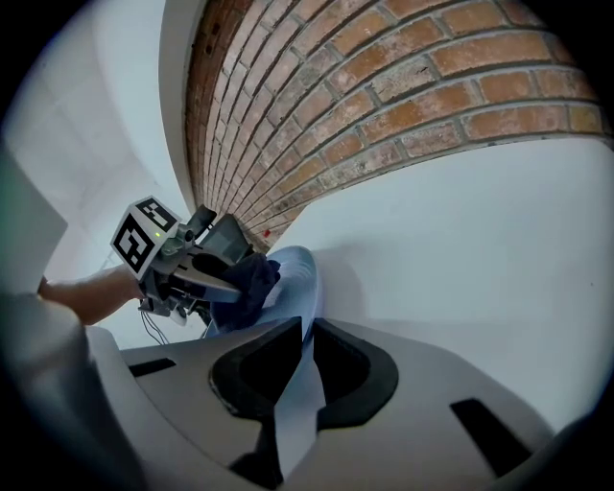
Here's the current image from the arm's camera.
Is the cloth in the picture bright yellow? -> No, it is dark blue.
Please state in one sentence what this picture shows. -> A gripper with black fingers holds a pale blue dish while a second, hand-held gripper presses a dark blue cloth against it, beside a brick wall.
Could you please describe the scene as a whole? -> The wide-angle view looks past a gripper's black fingers, which hold a pale blue dish above a white surface. On the left, a person's arm extends toward another gripper bearing black-and-white square markers, which holds a dark blue cloth against the dish. A brick wall runs along the far edge of the white surface.
I'd like the distance from the camera to the cloth @ column 248, row 283. -> 18.7 centimeters
From the camera's point of view, is pixel column 183, row 249 or pixel column 182, row 165 farther away? -> pixel column 182, row 165
